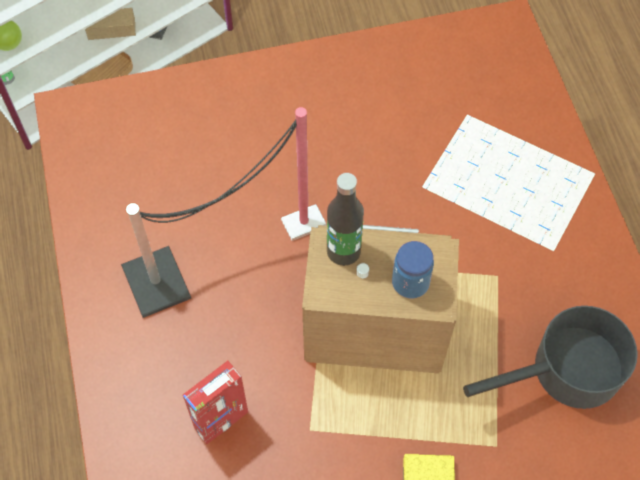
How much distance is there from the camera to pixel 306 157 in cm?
185.1

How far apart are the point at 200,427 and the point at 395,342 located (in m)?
0.374

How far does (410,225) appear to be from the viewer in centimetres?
208.2

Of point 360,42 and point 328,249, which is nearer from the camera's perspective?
point 328,249

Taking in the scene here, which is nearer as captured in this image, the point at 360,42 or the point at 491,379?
the point at 491,379

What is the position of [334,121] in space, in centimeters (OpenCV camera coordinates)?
(3.1, -25.5, 220.2)

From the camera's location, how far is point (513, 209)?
6.887ft

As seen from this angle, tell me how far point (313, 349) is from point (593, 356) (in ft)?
1.758

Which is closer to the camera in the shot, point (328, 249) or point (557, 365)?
point (328, 249)

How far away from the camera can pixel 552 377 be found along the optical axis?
185.0 centimetres

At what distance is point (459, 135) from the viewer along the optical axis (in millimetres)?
2185

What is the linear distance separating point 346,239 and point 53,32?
139.0 cm

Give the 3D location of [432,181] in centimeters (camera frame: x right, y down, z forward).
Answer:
(23.5, -12.2, 213.1)

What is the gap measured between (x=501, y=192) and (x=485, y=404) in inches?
18.26

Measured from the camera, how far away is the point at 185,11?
2.957 metres

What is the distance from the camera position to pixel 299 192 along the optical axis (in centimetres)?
195.8

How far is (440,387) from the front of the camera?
6.292 feet
